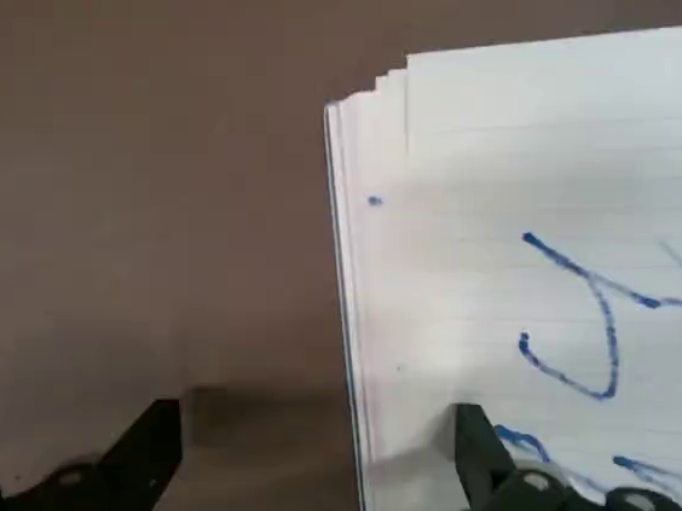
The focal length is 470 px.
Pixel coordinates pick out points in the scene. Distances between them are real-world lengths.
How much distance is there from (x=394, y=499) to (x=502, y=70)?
135 millimetres

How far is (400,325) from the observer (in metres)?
0.143

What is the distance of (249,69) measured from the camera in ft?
0.491

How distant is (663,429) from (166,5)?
201 mm

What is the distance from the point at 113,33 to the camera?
15.3cm

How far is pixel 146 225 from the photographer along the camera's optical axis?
15.4 cm

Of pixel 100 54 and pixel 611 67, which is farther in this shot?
pixel 100 54

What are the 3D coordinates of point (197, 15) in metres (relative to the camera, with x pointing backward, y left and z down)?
(-0.151, 0.046, -0.078)

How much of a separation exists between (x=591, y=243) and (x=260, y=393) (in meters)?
0.111

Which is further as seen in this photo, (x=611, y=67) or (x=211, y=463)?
(x=211, y=463)

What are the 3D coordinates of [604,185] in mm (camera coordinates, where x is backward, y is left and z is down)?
(-134, -76, -20)

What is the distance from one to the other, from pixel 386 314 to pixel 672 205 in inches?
3.47

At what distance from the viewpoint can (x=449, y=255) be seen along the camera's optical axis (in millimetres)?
140

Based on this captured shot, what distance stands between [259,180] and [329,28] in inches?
2.07

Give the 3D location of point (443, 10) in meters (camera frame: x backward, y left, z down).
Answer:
(-0.144, -0.032, -0.076)

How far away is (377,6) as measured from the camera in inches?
5.73

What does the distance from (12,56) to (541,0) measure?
6.73 inches

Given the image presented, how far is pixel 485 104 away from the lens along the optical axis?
0.451 feet

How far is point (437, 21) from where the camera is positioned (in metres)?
0.144

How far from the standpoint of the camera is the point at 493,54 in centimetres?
13.7

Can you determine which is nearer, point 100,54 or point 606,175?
point 606,175
